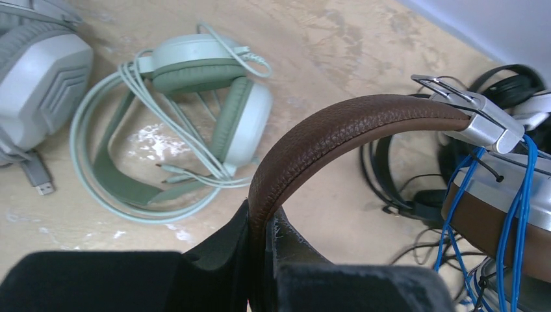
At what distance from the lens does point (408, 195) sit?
1.472ft

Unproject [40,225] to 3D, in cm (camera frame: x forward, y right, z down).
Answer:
(30.9, -26.8, 7.5)

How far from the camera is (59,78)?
0.24 meters

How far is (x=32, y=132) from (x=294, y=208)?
0.986 feet

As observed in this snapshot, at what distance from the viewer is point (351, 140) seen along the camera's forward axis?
0.10m

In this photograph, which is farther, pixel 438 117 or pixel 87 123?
pixel 87 123

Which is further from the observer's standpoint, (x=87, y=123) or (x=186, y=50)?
(x=87, y=123)

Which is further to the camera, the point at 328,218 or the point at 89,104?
the point at 328,218

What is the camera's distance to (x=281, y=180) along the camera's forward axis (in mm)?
101

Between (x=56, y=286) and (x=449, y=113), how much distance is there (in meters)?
0.12

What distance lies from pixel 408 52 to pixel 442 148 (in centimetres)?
16.6

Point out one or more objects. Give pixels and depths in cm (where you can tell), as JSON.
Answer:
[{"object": "brown headphones", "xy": [338, 130], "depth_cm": 9.9}, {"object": "white-grey headset", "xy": [39, 85], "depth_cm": 23.3}, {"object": "mint-green headset", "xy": [195, 97]}]

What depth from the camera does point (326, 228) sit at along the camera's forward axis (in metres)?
0.41

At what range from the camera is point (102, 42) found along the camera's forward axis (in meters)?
0.33

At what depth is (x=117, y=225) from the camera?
1.088 feet

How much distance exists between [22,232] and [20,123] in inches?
5.57

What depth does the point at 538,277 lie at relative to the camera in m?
0.12

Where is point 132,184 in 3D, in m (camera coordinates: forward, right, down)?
(0.324, -0.172, 0.030)
